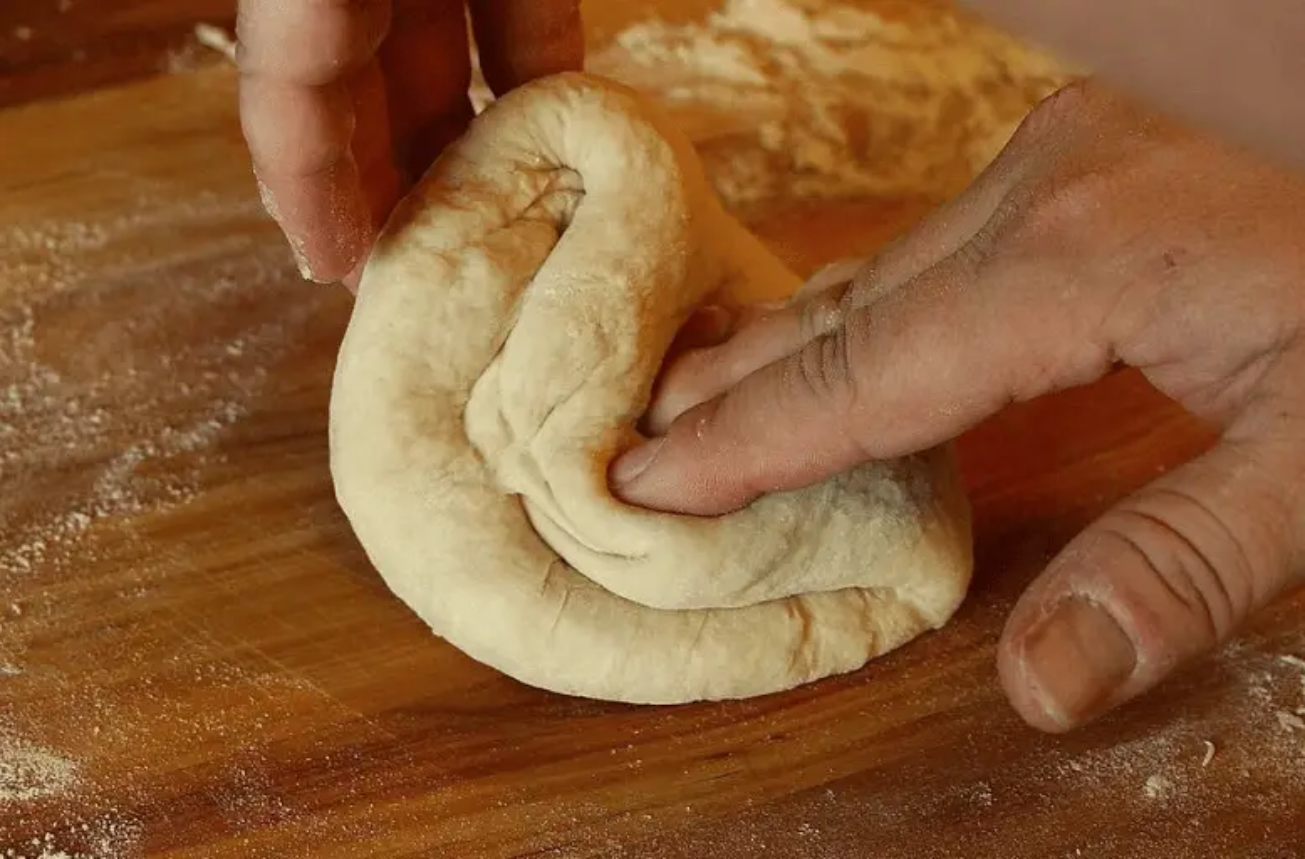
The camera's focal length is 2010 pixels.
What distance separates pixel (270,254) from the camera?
About 43.2 centimetres
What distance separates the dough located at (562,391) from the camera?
About 33.8 centimetres
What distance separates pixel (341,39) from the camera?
About 29.4 centimetres
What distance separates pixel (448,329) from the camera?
About 33.4 centimetres
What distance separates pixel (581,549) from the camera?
About 33.8 centimetres
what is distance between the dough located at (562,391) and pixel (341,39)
About 7.4 centimetres
